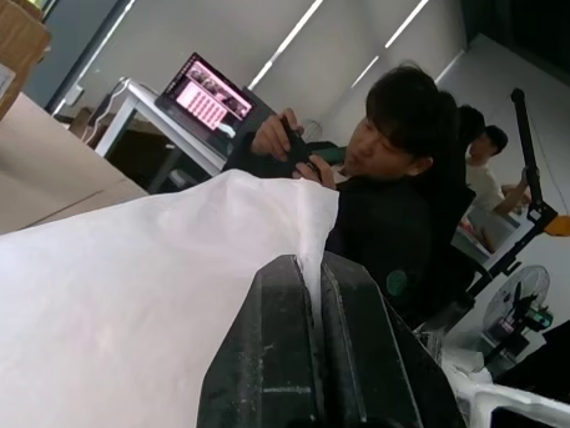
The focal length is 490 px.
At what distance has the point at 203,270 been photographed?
0.10m

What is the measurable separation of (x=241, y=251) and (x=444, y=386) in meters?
0.05

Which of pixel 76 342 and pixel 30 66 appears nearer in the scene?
pixel 76 342

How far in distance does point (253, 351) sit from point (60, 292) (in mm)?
56

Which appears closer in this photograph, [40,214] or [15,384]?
[15,384]

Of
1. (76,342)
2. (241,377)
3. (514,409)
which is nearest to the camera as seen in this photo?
(241,377)

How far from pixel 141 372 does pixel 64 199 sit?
419mm

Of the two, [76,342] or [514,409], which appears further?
[514,409]

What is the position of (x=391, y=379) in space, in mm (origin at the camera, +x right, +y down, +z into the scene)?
(13, 21, 60)

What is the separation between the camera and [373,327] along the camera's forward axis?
0.07m

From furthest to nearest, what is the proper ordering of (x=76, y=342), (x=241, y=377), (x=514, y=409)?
(x=514, y=409)
(x=76, y=342)
(x=241, y=377)

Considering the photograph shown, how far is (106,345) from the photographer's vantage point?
9.0cm

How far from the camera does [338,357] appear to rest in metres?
0.07

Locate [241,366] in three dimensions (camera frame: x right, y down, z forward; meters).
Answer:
(-0.006, 0.020, 0.064)

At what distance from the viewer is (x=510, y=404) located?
0.602 ft

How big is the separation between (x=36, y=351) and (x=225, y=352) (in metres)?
0.04

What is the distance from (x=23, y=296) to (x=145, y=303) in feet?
0.09

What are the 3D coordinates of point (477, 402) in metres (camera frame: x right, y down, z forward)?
(0.074, 0.073, 0.190)

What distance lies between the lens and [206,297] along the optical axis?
9.8cm

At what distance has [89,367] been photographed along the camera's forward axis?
0.283 feet

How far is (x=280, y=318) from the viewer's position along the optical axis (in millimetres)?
70

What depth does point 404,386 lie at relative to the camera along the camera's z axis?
0.06 meters
